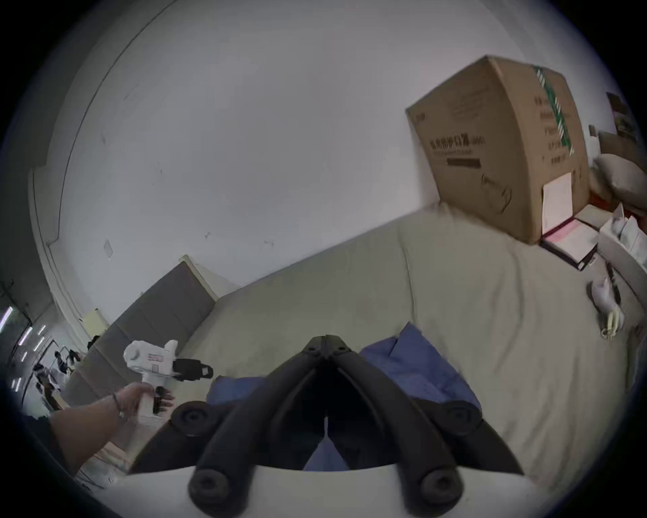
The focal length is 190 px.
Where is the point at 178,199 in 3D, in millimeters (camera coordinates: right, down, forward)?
(-880, -364, 912)

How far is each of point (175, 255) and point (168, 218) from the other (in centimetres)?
26.9

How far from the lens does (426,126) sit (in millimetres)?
609

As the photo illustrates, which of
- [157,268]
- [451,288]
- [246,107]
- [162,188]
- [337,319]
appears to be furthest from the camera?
[157,268]

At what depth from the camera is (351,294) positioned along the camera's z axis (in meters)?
0.553

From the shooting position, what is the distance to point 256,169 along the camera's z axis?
2.763ft

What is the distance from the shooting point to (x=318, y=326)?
19.59 inches

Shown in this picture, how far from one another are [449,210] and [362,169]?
1.438 feet

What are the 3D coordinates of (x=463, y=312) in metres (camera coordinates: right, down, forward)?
(0.281, 0.107, 0.309)

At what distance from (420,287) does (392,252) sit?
0.228 metres

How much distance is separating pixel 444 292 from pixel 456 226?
13.44 inches

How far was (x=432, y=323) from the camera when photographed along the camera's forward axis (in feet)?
1.089

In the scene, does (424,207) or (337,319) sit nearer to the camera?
(337,319)

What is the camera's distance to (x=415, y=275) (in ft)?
1.586

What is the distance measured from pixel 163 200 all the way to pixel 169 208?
74 millimetres

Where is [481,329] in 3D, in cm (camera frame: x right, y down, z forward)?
(28.8, 12.8, 25.6)

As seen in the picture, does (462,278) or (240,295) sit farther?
(240,295)

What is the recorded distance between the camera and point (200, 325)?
0.911 meters

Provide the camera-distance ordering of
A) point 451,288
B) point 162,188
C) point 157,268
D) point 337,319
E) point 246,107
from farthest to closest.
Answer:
point 157,268
point 162,188
point 246,107
point 337,319
point 451,288

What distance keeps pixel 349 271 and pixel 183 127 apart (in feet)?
3.895

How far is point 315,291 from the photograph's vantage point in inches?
26.33

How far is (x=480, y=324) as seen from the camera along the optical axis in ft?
0.867
